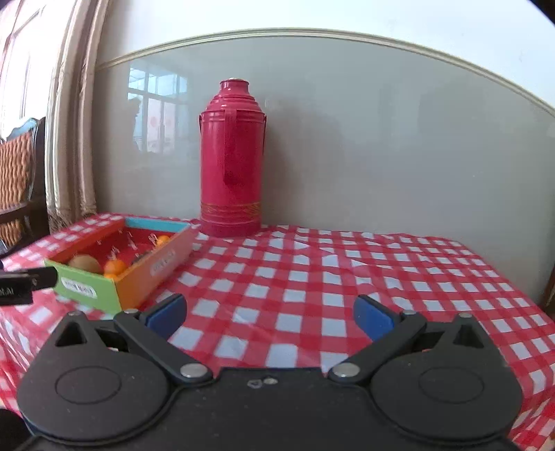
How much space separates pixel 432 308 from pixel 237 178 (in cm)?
44.7

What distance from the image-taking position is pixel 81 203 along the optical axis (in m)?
0.71

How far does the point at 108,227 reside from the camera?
1.449ft

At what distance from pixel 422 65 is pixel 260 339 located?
2.511 feet

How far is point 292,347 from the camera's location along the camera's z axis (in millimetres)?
268

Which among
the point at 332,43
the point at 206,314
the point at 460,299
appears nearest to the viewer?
the point at 206,314

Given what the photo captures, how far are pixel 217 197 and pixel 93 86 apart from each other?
0.72 metres

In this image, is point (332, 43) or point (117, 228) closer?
point (117, 228)

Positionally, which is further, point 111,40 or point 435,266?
point 111,40

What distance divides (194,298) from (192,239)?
0.17 m

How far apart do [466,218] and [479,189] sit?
0.10 metres

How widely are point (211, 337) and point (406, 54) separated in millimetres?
791

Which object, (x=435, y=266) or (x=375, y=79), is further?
(x=375, y=79)

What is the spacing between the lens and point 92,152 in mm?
741

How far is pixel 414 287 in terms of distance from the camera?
0.39m

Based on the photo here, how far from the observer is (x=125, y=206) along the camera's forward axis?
779 millimetres

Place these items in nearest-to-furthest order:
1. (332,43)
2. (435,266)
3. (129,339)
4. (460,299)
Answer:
(129,339) → (460,299) → (435,266) → (332,43)

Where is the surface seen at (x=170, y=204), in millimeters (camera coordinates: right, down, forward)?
(-308, -92, 747)

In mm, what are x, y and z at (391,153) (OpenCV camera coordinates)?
(317, -213, 607)

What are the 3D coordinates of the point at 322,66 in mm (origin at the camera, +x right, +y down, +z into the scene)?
(135, -443, 566)

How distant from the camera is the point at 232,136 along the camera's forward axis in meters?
0.48

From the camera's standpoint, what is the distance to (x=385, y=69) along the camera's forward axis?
21.17 inches

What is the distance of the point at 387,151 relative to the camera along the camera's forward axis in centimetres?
60.7
